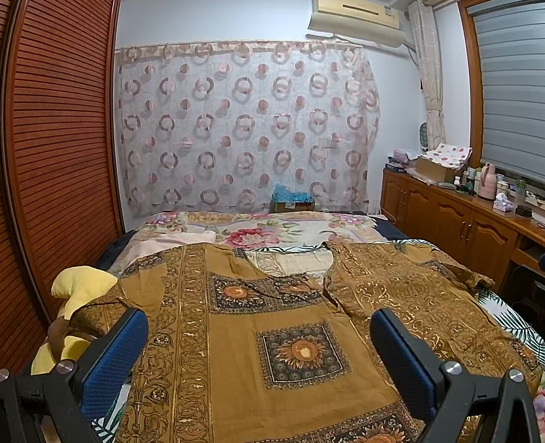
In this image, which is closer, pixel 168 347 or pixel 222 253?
pixel 168 347

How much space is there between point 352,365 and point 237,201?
2046 millimetres

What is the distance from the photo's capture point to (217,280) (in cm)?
41.3

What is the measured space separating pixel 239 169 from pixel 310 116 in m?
0.753

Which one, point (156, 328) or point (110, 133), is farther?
point (110, 133)

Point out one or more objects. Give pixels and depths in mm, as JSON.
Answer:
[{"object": "bed", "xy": [286, 228], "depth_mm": 1429}, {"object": "mustard patterned shirt", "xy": [264, 335], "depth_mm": 323}]

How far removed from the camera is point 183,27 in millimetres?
1724

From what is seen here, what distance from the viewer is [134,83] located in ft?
5.937

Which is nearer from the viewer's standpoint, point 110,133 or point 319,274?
point 319,274

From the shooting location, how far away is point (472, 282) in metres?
0.407

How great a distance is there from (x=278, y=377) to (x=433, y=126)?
2403 millimetres

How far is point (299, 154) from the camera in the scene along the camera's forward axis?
219.3 cm

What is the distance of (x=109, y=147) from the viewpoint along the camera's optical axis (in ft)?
3.633

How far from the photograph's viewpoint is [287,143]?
2.155 meters

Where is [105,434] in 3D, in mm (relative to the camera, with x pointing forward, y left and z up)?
(153, 158, -203)

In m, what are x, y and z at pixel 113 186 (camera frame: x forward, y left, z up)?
(1.167, 0.803, 0.191)

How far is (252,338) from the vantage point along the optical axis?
12.43 inches

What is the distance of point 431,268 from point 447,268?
39 millimetres
